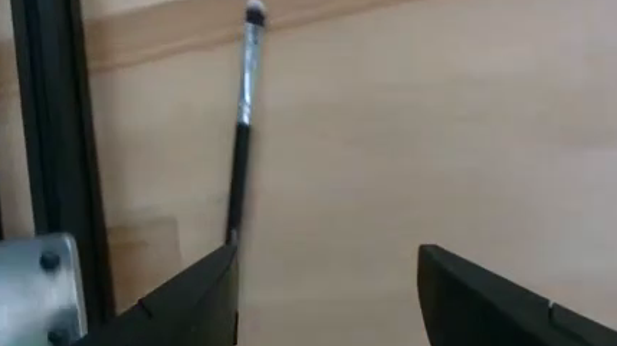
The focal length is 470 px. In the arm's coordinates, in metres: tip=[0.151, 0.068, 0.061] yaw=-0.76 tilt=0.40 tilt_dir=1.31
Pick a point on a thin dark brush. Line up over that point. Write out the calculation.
Thin dark brush: pixel (242, 119)
Where the gripper would land: (354, 227)
Gap right in the picture ≈ -0.048 m
Gap up in the picture ≈ 0.046 m
Picture right, in the arm's axes = (cos(yaw), sin(yaw)) = (cos(-0.76), sin(-0.76)) = (0.725, -0.689)
Picture up, in the arm's axes = (-sin(yaw), cos(yaw)) = (0.689, 0.725)
Move = gap right × picture right + gap up × picture up = -0.048 × (0.725, -0.689) + 0.046 × (0.689, 0.725) = (-0.003, 0.066) m
Goal = tip + move = (0.151, 0.068) + (-0.003, 0.066) = (0.148, 0.134) m
Length of the move = √((-0.003)² + 0.066²) = 0.066 m
Lined up already (within 0.02 m)? 0.066 ≥ 0.02, so no
